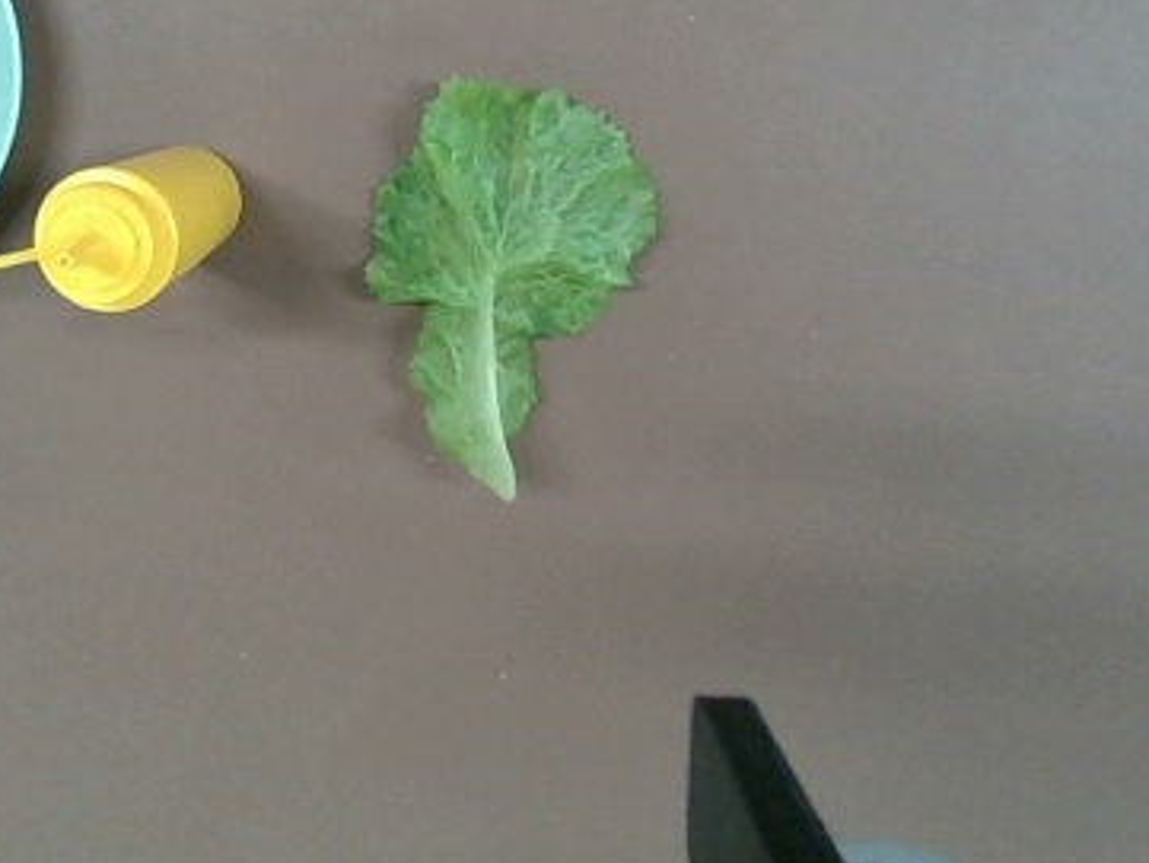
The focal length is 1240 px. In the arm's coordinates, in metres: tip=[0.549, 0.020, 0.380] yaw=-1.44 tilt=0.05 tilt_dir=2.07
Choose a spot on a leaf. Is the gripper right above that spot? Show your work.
Leaf: pixel (517, 214)
Where the gripper would land: (424, 303)
Gap right in the picture ~ 0.039 m
Gap up in the picture ~ 0.038 m
Picture right, in the arm's axes = (cos(yaw), sin(yaw)) = (cos(-1.44), sin(-1.44)) = (0.130, -0.991)
Picture up, in the arm's axes = (-sin(yaw), cos(yaw)) = (0.991, 0.130)
Move = gap right * picture right + gap up * picture up = 0.039 * (0.130, -0.991) + 0.038 * (0.991, 0.130) = (0.043, -0.034) m
New position = tip + move = (0.549, 0.020) + (0.043, -0.034) = (0.592, -0.014) m
Distance to move = sqrt(0.043**2 + (-0.034)**2) = 0.055 m
Lined up (within 0.02 m)? 0.055 >= 0.02, so no
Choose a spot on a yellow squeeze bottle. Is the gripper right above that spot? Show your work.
Yellow squeeze bottle: pixel (119, 230)
Where the gripper would land: (424, 303)
Gap right in the picture ~ -0.092 m
Gap up in the picture ~ 0.044 m
Picture right, in the arm's axes = (cos(yaw), sin(yaw)) = (cos(-1.44), sin(-1.44)) = (0.130, -0.991)
Picture up, in the arm's axes = (-sin(yaw), cos(yaw)) = (0.991, 0.130)
Move = gap right * picture right + gap up * picture up = -0.092 * (0.130, -0.991) + 0.044 * (0.991, 0.130) = (0.032, 0.097) m
New position = tip + move = (0.549, 0.020) + (0.032, 0.097) = (0.581, 0.117) m
Distance to move = sqrt(0.032**2 + 0.097**2) = 0.102 m
Lined up (within 0.02 m)? 0.102 >= 0.02, so no
